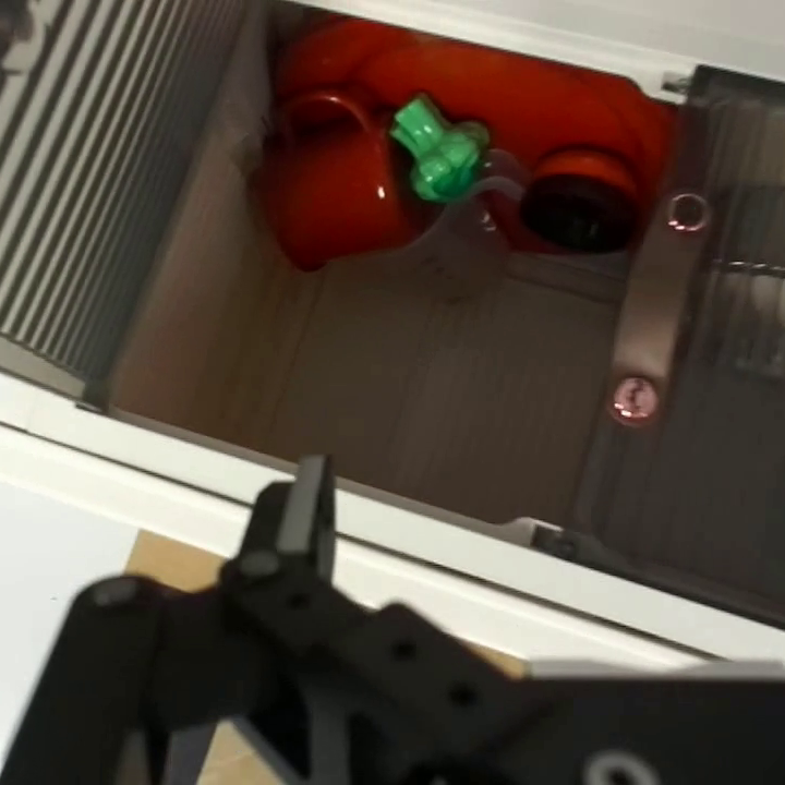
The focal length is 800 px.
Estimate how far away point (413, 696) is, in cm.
8.5
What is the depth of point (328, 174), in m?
0.468
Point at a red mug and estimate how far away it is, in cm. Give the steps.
Pixel: (342, 208)
Opposite edges: (285, 103), (373, 251)
Size in the image = √((373 − 285)² + (251 − 103)²) = 172 px
Physical size ≈ 9.9 cm
Distance from the camera = focal length × physical size / size in the image = 800 × 9.9 / 172 = 46.0 cm
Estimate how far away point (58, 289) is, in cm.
28.8
